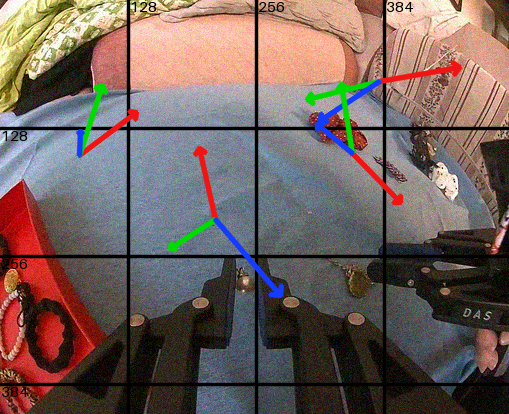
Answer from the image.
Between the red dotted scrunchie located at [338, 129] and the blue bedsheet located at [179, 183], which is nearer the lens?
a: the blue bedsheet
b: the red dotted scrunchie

a

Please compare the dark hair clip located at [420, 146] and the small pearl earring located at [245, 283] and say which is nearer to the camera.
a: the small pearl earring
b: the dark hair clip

a

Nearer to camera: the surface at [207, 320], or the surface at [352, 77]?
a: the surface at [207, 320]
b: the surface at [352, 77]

a

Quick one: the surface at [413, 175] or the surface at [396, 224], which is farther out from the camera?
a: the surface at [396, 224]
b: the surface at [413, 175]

b

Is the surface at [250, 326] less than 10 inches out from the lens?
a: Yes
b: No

a

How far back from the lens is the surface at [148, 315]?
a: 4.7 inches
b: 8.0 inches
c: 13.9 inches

a

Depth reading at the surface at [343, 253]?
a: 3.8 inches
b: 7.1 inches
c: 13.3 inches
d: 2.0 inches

b

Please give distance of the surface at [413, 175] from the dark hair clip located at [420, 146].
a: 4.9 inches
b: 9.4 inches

a

